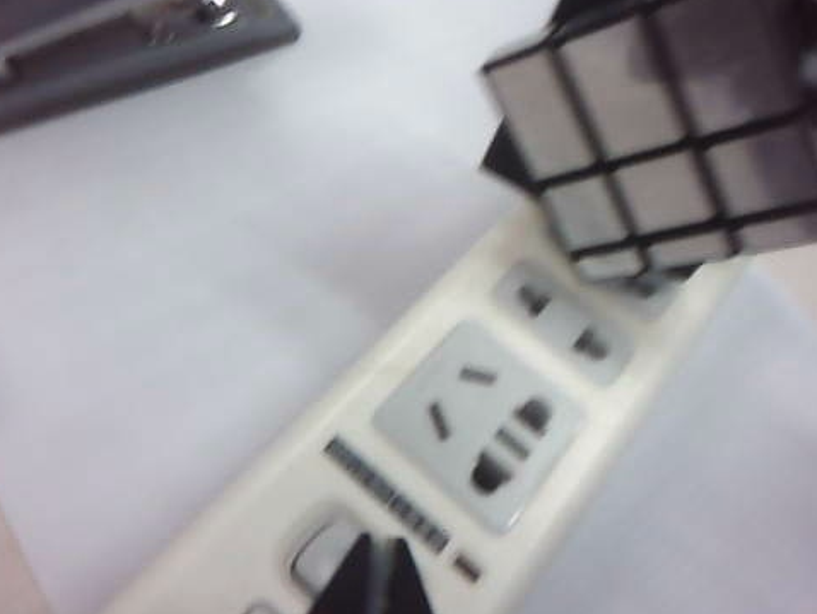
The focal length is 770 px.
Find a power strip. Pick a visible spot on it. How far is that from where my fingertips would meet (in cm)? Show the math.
Where the fingertips would meet: at (381, 550), depth ≈ 9.5 cm
Power strip: at (467, 438), depth ≈ 15.8 cm
Ahead = object depth - fingertip depth = 15.8 - 9.5 = 6.3 cm
Right of the fingertips ≈ 1.1 cm
Down from the fingertips ≈ 0.3 cm
Distance = sqrt(ahead^2 + right^2 + down^2) = sqrt(6.3^2 + 1.1^2 + 0.3^2) = 6.4 cm
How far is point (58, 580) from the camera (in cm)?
15.7
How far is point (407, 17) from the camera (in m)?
0.273
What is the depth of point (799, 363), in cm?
23.4
